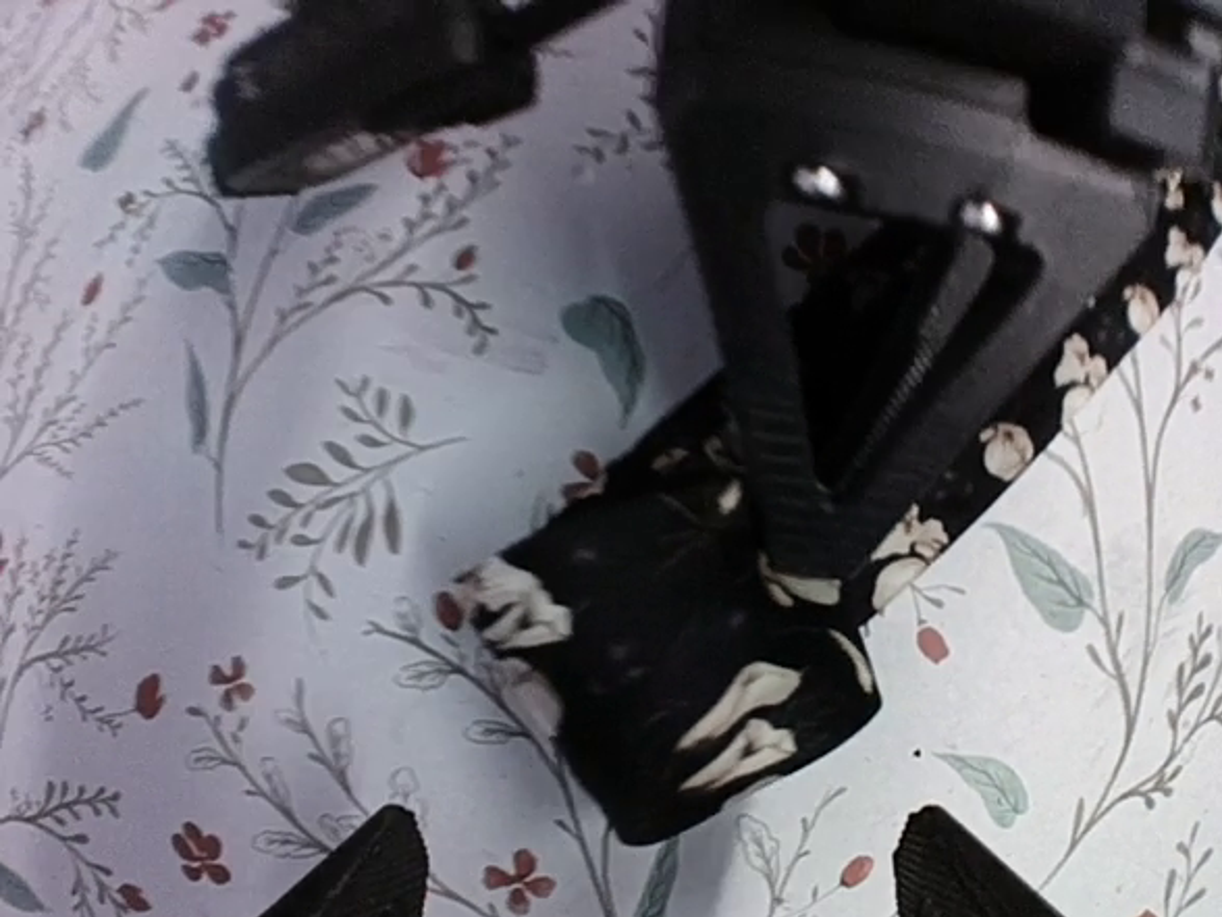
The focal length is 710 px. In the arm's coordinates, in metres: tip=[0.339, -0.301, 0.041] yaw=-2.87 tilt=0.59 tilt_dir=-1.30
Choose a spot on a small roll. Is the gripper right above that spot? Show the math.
Small roll: at (666, 689)
Spot straight below the gripper: (661, 844)
Error right in the image ≈ 0.000 m
Error up in the image ≈ 0.024 m
Image right, in the arm's axes = (cos(yaw), sin(yaw)) = (cos(-2.87), sin(-2.87)) = (-0.963, -0.268)
Image up, in the arm's axes = (-sin(yaw), cos(yaw)) = (0.268, -0.963)
Move = error right × image right + error up × image up = 0.000 × (-0.963, -0.268) + 0.024 × (0.268, -0.963) = (0.006, -0.023) m
Target = tip + move = (0.339, -0.301) + (0.006, -0.023) = (0.345, -0.324) m
Distance to move = √(0.006² + (-0.023)²) = 0.024 m
Lined up (within 0.02 m)? 0.024 ≥ 0.02, so no
